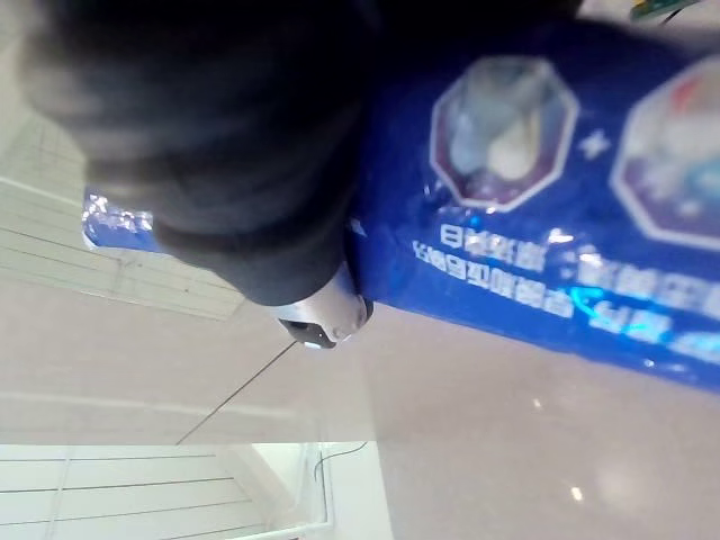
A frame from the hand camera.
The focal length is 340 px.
Query: Estimate how far point <557, 174> lies from point <155, 162> in the physical scene.
Result: about 7.3 centimetres
Query: what is distance of point <678, 219> to the camera
Result: about 5.3 centimetres
Query: At what distance from the camera does point <620, 236> appear?
Result: about 6.0 centimetres
Query: Distance of point <155, 162> from the lens?
Result: about 5.6 centimetres
Query: please estimate depth for point <578, 150>
Result: about 6.0 centimetres
